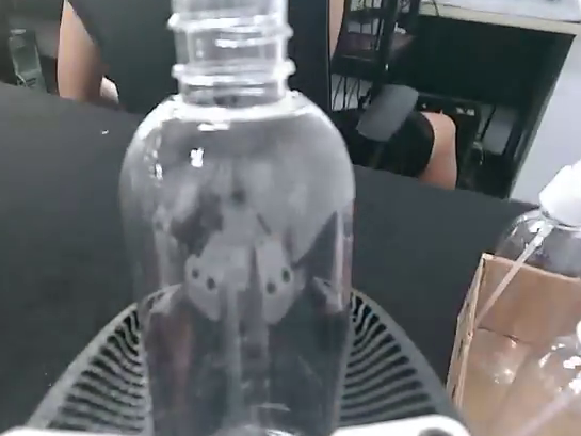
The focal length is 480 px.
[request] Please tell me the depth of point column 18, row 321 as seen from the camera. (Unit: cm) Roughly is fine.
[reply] It's 27 centimetres away.
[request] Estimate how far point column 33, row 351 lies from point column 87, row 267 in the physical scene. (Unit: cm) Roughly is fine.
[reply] The distance is about 6 centimetres.
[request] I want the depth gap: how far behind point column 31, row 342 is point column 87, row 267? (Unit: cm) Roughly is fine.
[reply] Roughly 5 centimetres.
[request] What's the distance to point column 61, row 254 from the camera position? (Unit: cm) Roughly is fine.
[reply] Somewhere near 31 centimetres.
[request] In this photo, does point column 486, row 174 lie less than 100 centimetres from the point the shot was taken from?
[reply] No
